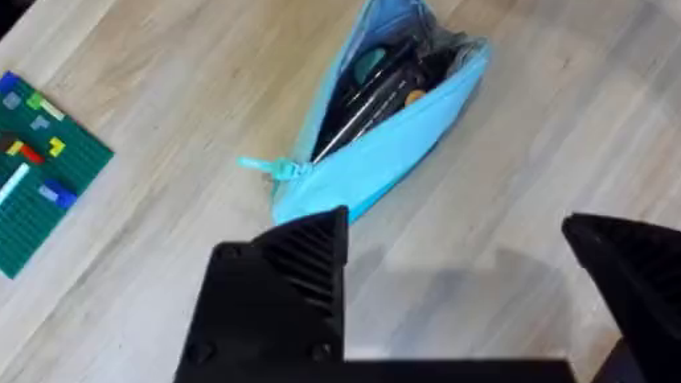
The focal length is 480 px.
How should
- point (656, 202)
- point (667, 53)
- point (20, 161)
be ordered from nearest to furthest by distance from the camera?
1. point (656, 202)
2. point (667, 53)
3. point (20, 161)

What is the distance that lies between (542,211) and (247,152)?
0.284m

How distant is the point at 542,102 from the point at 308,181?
24.1cm

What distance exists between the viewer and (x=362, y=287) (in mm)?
436

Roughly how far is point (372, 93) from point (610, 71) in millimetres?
225

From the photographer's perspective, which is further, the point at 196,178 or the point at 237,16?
the point at 237,16

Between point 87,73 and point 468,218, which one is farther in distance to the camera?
point 87,73

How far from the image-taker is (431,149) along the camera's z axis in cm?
45.5

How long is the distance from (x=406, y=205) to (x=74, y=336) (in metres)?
0.342

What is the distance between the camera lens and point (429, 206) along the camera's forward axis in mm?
443

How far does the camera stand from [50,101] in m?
0.531

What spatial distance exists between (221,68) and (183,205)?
0.490 ft

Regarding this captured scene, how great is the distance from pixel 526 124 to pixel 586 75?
73mm

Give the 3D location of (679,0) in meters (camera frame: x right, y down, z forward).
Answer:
(0.321, -0.181, 0.452)

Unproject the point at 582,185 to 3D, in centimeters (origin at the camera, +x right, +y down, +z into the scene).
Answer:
(21.7, -0.5, 42.7)

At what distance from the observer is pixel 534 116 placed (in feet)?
1.468

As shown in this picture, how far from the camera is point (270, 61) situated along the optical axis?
0.502m

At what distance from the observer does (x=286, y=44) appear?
1.650 feet

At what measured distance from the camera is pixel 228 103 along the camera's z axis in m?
0.498

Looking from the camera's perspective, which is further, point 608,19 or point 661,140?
point 608,19

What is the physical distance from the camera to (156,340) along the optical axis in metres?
0.454

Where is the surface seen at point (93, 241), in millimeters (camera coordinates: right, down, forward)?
(-248, 50, 487)

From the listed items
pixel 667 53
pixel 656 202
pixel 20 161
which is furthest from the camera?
pixel 20 161
